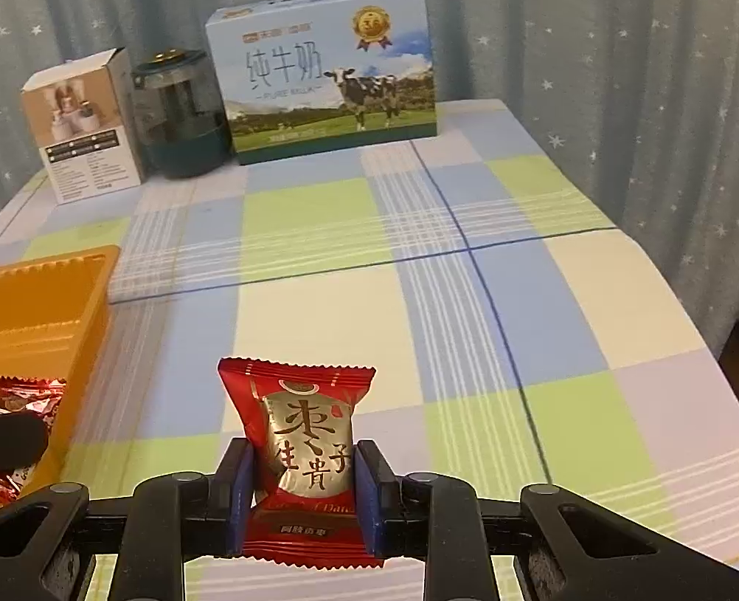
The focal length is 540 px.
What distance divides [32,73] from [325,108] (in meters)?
0.548

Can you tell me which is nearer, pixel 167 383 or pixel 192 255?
pixel 167 383

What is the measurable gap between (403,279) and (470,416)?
16.3 cm

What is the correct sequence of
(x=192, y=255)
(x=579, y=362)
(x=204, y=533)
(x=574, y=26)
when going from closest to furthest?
1. (x=204, y=533)
2. (x=579, y=362)
3. (x=192, y=255)
4. (x=574, y=26)

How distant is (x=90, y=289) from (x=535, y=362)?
0.402 m

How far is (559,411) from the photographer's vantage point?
37.0 cm

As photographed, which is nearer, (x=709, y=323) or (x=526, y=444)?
(x=526, y=444)

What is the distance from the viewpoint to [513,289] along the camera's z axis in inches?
18.68

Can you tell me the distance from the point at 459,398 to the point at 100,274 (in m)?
0.317

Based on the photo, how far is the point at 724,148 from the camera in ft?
3.189

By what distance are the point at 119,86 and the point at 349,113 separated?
1.020 ft

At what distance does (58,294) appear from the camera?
0.476m

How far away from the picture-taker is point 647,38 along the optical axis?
2.921 feet

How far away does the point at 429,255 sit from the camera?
0.520 metres

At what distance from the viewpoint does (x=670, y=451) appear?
329 mm

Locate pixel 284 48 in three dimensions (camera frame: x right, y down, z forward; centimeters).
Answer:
(-9.8, -31.3, 63.0)

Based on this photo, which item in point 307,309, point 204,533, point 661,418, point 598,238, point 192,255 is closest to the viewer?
point 204,533

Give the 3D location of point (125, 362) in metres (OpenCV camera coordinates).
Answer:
(-0.210, 0.054, 0.444)

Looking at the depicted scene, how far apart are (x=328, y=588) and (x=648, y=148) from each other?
1114mm

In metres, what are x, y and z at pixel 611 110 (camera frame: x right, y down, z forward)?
(0.476, -0.365, 0.953)

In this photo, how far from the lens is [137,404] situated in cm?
40.7

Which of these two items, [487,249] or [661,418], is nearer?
[661,418]

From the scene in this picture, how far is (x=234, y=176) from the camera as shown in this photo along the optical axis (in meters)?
0.693
